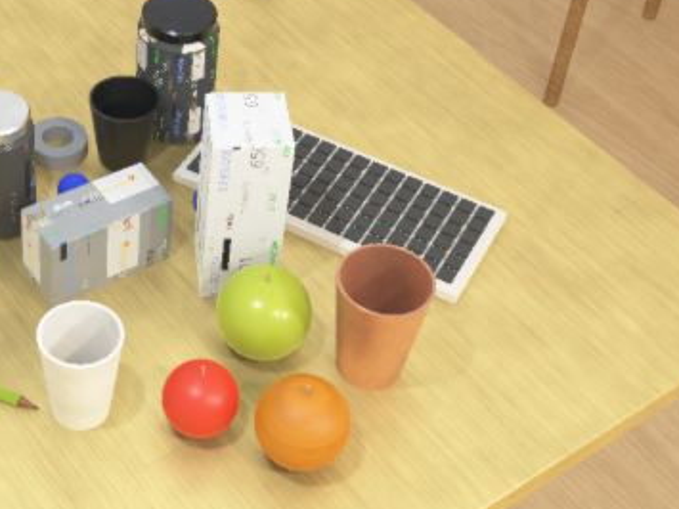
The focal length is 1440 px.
measured depth of the spot at pixel (261,178) (m): 1.2
the spot at pixel (354,232) distance to camera (m): 1.4
the spot at pixel (261,25) → the box at (241,184) length (m): 0.4
real distance the spot at pixel (354,232) to the cup at (123,104) (m): 0.3
front-most of the box at (241,184), the cup at (123,104): box
the spot at pixel (119,125) observed depth (m): 1.4
the spot at pixel (255,416) depth estimate (m): 1.2
camera-to-spot at pixel (261,25) distance (m): 1.6
